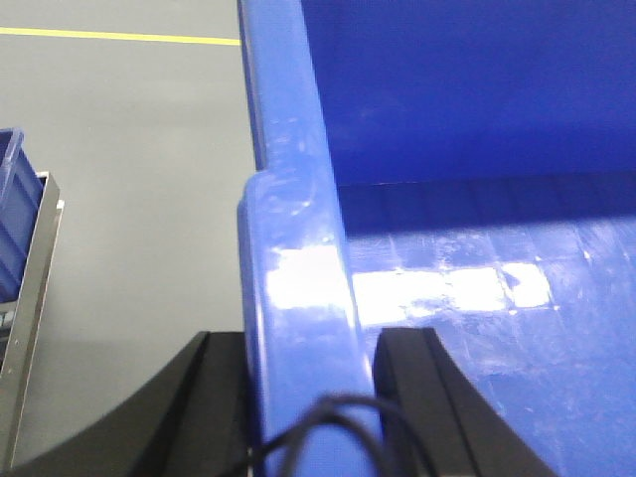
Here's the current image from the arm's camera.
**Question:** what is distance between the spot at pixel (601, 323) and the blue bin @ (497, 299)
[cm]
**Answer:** Measured in 3D, the distance from the spot at pixel (601, 323) to the blue bin @ (497, 299) is 8.2 centimeters.

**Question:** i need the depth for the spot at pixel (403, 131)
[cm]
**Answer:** The distance between the lens and the spot at pixel (403, 131) is 27.2 centimeters.

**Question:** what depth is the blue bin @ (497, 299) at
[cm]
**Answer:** The camera sees the blue bin @ (497, 299) at a depth of 28.7 centimeters.

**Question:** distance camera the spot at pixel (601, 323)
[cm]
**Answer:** The distance between the lens and the spot at pixel (601, 323) is 31.3 centimeters.

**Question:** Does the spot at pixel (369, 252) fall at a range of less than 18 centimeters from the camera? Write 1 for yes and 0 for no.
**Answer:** 0

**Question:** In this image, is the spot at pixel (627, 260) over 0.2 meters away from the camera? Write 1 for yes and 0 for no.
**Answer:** 1

